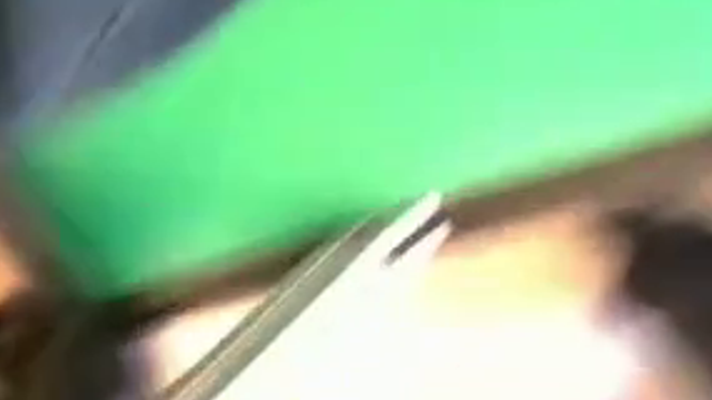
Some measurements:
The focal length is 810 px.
Operator: How far is the point at (468, 311) from where the picture was taken?
(A) 632 mm
(B) 281 mm
(C) 421 mm
(D) 948 mm
Robot: B
Operator: Range to the point at (141, 131)?
(A) 232 mm
(B) 455 mm
Robot: A
Operator: Is the camera more than 500 mm away from the point at (346, 121)?
(A) No
(B) Yes
Robot: A
Operator: The point at (141, 131) and the point at (438, 68): distance?
(A) 43 mm
(B) 85 mm
Robot: B
Operator: What is the distance between the camera and the point at (216, 88)?
(A) 228 mm
(B) 112 mm
(C) 462 mm
(D) 939 mm
Robot: A
Operator: From where this photo was taken, how far away is the point at (543, 213)?
(A) 461 mm
(B) 260 mm
(C) 1452 mm
(D) 818 mm
Robot: B
Operator: In this image, which is closer: the point at (438, 68) or the point at (620, 251)?
(A) the point at (438, 68)
(B) the point at (620, 251)
Robot: A
